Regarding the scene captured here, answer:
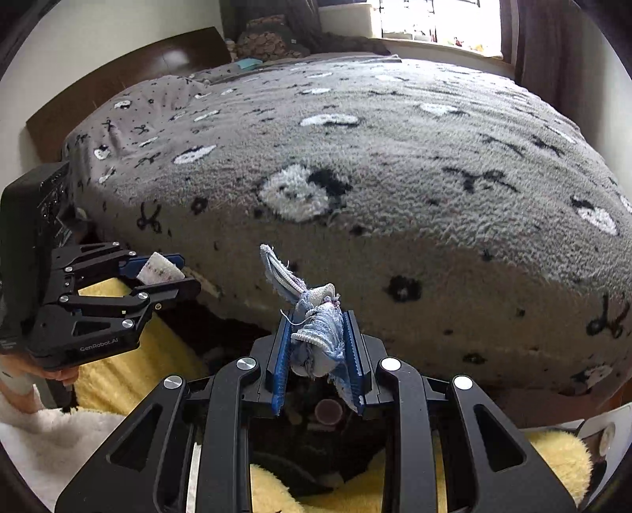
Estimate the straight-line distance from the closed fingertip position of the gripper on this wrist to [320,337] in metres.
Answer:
0.034

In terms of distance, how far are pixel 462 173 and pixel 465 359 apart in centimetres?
19.1

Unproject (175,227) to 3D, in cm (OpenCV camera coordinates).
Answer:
(-18.5, -4.3, 28.4)

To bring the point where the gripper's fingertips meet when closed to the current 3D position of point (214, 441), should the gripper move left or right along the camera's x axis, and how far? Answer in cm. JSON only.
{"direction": "left", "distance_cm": 2.4}

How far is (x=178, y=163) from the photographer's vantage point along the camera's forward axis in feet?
1.111

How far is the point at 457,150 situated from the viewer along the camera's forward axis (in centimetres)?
23.3

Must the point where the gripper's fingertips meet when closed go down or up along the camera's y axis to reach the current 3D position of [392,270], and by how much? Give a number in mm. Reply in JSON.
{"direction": "up", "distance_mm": 28}

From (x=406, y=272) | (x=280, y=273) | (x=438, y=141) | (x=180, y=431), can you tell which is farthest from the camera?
(x=438, y=141)

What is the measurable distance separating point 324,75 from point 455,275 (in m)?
0.784

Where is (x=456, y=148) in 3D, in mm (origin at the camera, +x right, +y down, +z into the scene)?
(171, -134, 236)

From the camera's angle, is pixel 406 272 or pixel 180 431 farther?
pixel 406 272

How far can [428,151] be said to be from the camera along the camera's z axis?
236 mm

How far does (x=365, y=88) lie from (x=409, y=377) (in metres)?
0.595

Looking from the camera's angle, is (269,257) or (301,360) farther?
(269,257)

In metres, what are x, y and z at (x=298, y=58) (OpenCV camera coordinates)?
(-0.115, -1.411, 1.274)

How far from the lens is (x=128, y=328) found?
0.337 feet

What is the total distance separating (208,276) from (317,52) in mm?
1818

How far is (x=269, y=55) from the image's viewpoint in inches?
50.75

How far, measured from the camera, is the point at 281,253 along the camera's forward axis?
0.225m

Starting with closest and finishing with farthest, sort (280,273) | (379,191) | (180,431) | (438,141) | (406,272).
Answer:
(180,431) → (280,273) → (406,272) → (379,191) → (438,141)

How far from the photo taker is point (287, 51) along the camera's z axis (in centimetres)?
126.9

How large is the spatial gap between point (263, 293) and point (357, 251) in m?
0.127

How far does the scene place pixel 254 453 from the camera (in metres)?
0.400

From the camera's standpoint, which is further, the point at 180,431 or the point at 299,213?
the point at 299,213

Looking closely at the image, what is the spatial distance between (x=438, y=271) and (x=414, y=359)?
0.416 feet

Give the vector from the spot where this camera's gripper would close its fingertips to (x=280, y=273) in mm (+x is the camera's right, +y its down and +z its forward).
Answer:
(-20, -28, 6)

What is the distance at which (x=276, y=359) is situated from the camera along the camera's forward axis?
79 mm
